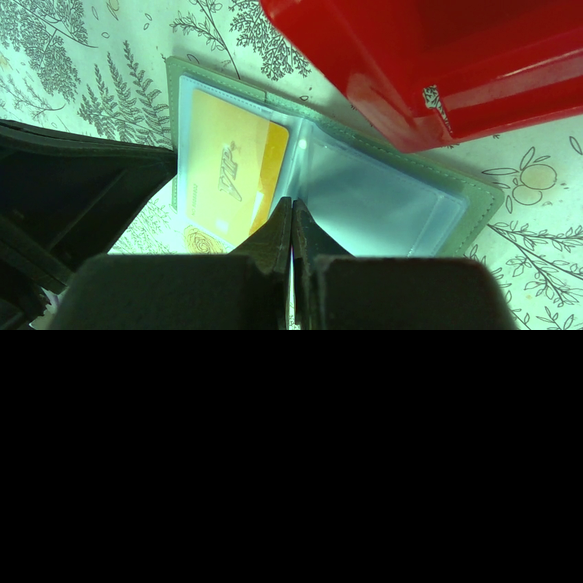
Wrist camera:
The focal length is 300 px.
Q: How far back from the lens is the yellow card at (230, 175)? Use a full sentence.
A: The estimated depth of the yellow card at (230, 175) from the camera is 6.4 inches.
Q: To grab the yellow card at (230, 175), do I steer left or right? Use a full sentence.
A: To center on the yellow card at (230, 175), the arm must translate left.
